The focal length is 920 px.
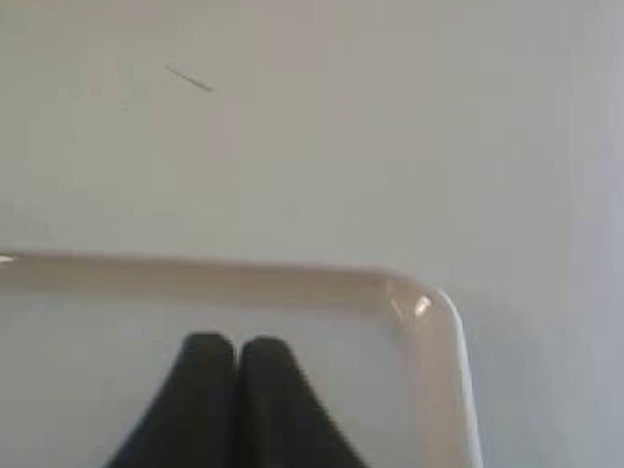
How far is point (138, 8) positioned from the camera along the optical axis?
538 mm

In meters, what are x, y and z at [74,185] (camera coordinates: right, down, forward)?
(-0.106, -0.021, 0.406)

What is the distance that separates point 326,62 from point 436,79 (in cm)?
5.9

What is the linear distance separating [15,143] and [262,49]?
0.144m

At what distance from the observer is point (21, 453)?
29.8cm

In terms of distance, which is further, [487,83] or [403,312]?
[487,83]

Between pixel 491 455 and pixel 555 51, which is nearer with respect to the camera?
pixel 491 455

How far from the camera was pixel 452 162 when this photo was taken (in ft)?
1.370

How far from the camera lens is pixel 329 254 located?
0.371 meters

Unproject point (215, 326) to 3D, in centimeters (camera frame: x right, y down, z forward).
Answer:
(-3.5, 3.3, 33.9)

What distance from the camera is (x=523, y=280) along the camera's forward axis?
1.178 ft

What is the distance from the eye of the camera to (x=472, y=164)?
1.365ft

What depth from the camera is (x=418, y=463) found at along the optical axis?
0.296m

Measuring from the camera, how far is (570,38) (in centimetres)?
50.4

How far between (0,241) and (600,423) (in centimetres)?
23.5

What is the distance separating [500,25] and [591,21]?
0.049m

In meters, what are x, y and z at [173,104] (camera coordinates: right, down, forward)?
(-0.069, -0.065, 0.456)

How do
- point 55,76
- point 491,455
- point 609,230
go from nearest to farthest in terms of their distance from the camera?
point 491,455, point 609,230, point 55,76

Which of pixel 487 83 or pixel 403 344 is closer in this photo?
pixel 403 344

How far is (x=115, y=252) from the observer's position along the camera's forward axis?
363mm

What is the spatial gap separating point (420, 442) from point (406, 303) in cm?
6.0

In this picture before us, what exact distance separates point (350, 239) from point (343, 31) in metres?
0.179

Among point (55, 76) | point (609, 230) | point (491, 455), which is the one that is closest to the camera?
point (491, 455)
